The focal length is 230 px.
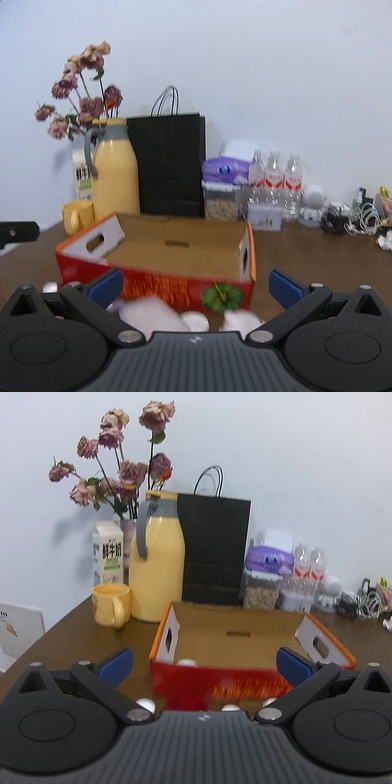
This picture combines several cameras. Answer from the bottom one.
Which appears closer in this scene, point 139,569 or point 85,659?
point 85,659

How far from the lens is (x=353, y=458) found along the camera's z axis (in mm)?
618

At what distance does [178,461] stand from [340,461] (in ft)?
2.016

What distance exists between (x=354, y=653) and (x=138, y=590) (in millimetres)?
568

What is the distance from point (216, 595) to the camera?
675 millimetres

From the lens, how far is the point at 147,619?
1.775ft

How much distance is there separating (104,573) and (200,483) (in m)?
0.416

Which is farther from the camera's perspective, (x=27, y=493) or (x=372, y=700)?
(x=27, y=493)

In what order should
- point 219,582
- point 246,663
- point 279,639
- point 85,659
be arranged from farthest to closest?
point 219,582, point 279,639, point 246,663, point 85,659

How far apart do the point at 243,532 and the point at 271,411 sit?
19.64 inches

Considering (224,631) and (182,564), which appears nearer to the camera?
(224,631)

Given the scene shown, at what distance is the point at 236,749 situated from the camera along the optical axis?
0.045 m

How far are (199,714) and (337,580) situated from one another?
826mm

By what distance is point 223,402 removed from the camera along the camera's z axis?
59.4cm

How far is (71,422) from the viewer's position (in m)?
0.616

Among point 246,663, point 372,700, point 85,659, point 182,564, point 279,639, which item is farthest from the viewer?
point 182,564

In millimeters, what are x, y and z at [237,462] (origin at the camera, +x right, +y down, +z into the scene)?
(133, -422, 662)

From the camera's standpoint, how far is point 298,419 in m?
0.594

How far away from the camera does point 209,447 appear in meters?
0.650

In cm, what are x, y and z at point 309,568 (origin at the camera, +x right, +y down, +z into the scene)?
(39.6, -7.2, 71.4)

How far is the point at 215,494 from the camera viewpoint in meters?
0.690

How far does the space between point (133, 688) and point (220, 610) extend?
0.262 m

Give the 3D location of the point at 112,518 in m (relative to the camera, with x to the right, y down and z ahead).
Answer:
(-0.295, -0.243, 0.729)
